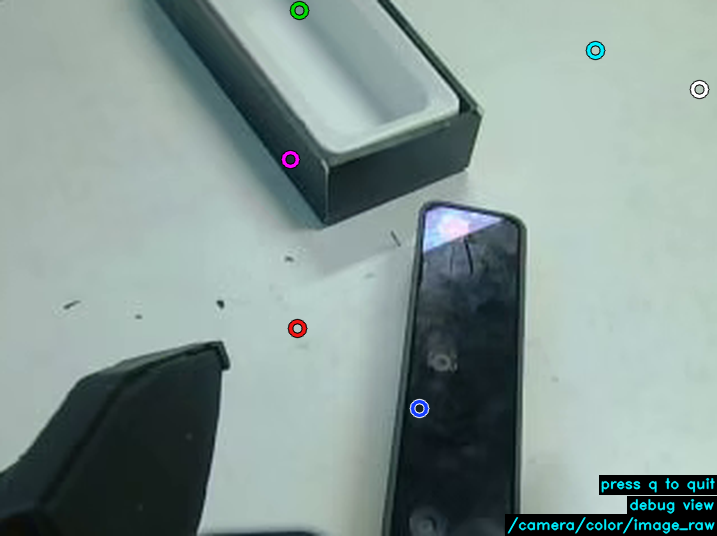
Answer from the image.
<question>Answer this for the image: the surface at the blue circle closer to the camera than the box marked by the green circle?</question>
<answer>yes</answer>
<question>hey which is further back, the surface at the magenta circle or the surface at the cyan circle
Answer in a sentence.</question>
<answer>Comparing how far the surface at the magenta circle and the surface at the cyan circle are from the camera, the farther is the surface at the cyan circle.</answer>
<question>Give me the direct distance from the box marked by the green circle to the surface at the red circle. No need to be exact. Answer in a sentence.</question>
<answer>Going straight from the box marked by the green circle to the surface at the red circle covers 11 centimetres.</answer>
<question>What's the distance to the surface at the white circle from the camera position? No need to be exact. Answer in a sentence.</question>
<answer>Measured from the camera, the surface at the white circle is 23 centimetres away.</answer>
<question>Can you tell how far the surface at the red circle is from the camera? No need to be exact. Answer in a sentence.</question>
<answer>The distance between the lens and the surface at the red circle is 17 centimetres.</answer>
